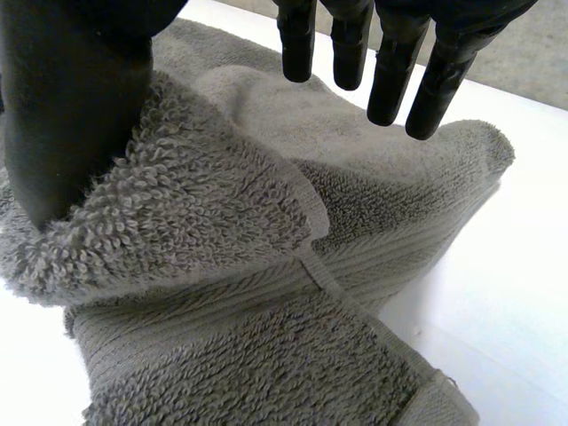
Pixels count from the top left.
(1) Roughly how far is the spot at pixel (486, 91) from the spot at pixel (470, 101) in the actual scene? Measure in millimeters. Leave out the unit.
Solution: 54
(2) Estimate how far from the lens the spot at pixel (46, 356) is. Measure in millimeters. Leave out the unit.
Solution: 226
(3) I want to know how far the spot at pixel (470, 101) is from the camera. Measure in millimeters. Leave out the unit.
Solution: 511
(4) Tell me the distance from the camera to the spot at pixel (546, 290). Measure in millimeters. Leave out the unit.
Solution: 290
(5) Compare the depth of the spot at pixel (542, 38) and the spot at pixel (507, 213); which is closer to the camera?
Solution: spot at pixel (507, 213)
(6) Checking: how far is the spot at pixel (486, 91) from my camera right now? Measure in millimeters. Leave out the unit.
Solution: 538
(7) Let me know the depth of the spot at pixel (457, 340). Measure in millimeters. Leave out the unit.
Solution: 255
